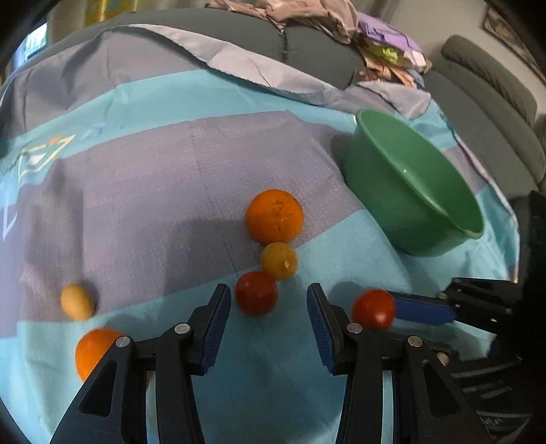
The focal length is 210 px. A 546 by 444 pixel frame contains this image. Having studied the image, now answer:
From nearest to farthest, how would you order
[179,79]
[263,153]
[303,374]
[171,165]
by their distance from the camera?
[303,374] → [171,165] → [263,153] → [179,79]

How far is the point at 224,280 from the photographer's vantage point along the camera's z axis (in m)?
0.140

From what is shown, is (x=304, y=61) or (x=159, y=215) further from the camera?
(x=304, y=61)

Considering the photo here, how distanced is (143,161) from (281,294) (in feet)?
0.560

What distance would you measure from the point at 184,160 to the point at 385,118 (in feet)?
0.860

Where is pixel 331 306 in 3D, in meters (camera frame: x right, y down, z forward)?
(0.028, 0.034, 0.092)

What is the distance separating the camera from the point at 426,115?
0.452 metres

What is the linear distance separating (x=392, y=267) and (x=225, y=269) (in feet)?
0.416

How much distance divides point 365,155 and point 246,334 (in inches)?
6.91

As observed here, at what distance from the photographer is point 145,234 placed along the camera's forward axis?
14.0 centimetres

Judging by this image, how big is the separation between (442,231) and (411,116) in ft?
1.820

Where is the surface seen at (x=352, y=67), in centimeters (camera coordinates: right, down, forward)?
(23.2, -47.6, 42.8)

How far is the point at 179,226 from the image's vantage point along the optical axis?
151 millimetres

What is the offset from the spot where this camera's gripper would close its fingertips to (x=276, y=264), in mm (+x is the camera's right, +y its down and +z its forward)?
(3, -15, 2)

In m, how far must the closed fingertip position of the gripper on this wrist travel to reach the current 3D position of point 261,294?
0.013

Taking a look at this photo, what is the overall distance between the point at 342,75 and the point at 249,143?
47.1cm

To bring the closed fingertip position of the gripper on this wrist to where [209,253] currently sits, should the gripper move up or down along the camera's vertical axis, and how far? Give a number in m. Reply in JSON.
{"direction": "up", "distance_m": 0.020}

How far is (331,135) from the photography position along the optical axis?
0.884 ft

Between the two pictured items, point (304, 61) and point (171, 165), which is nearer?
point (171, 165)

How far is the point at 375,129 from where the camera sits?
23.6 cm

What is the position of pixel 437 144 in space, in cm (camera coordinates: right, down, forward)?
(48.5, -26.1, 43.1)

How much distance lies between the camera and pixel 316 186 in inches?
7.20

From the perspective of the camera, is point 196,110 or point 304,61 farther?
point 304,61

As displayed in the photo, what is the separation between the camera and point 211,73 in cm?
30.8

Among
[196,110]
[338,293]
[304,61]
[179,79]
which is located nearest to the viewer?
[338,293]

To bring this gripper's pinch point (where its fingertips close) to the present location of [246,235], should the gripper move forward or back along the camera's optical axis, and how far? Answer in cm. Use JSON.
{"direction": "forward", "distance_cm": 3.2}

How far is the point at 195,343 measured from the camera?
0.069 m
